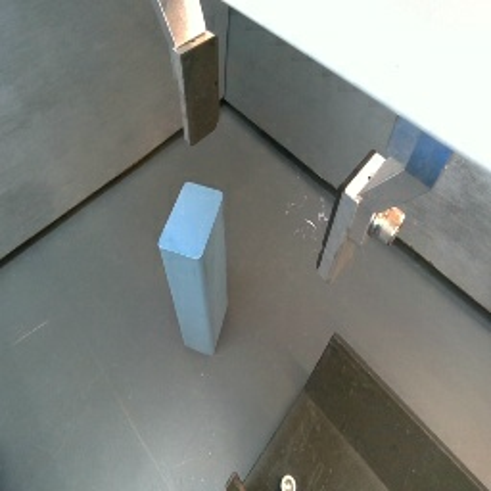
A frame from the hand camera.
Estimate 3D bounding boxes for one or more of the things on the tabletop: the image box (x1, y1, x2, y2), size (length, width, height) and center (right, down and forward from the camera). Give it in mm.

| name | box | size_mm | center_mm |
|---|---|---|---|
| blue rectangular block | [159, 182, 228, 355] | [41, 29, 100] | [-30, 21, 211] |

